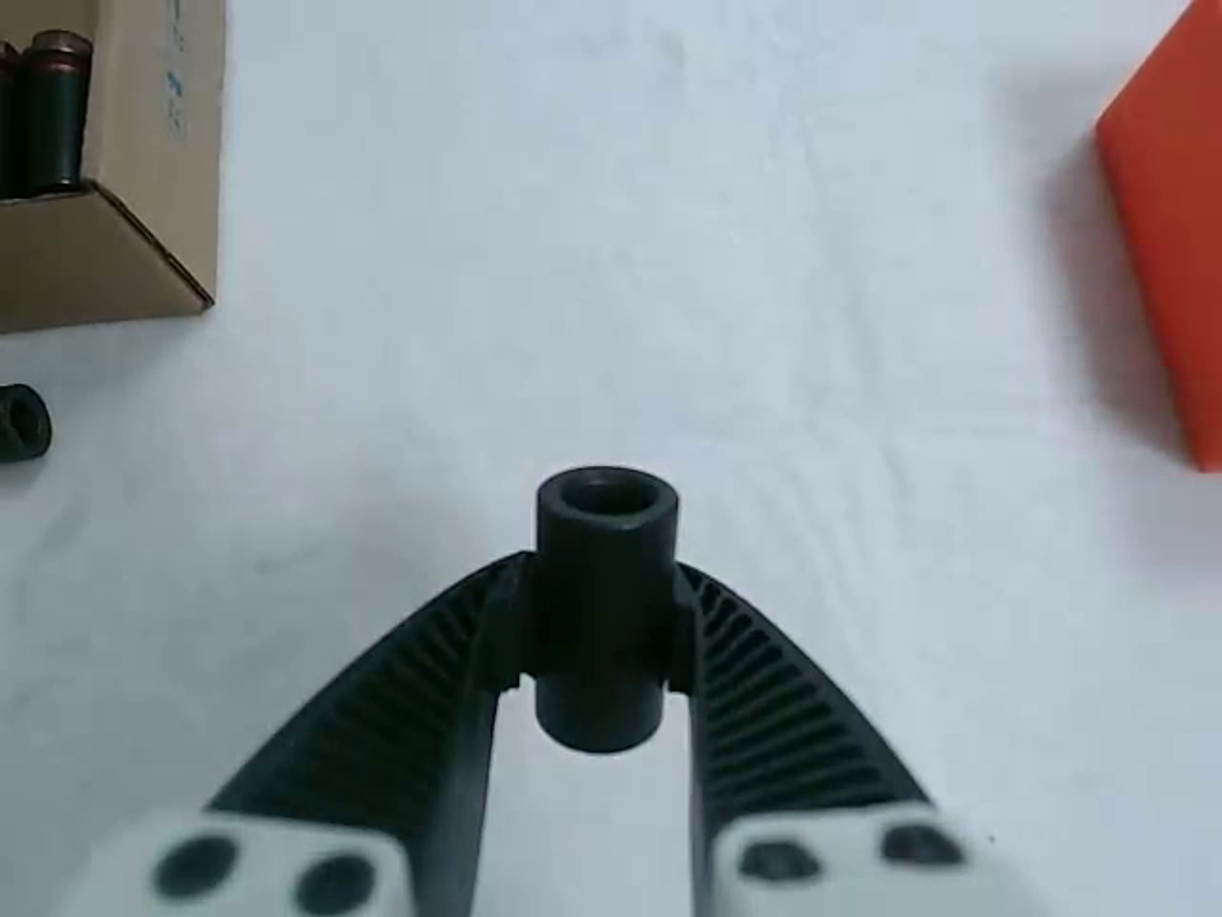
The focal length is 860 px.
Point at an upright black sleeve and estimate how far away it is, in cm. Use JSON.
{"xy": [606, 526], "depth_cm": 11.9}
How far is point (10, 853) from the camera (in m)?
0.18
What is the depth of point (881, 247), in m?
0.22
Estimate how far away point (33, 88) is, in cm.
21.9
